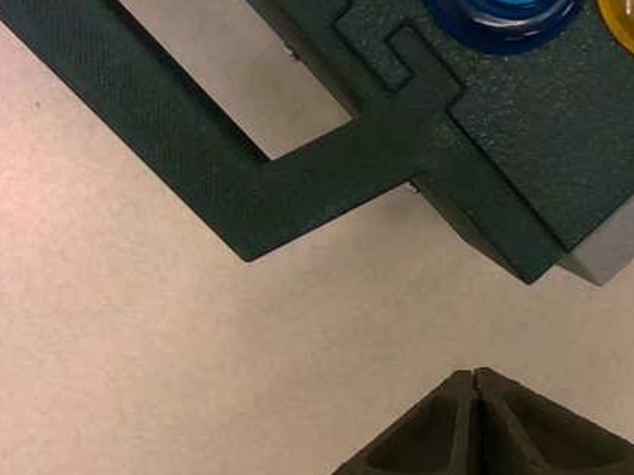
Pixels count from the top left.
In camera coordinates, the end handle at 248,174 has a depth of 5.0 inches.
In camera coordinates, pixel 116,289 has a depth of 8.6 inches.
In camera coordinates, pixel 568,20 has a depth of 4.6 inches.
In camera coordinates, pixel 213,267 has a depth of 8.5 inches.
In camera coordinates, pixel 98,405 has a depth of 8.8 inches.
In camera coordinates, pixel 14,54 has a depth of 8.4 inches.
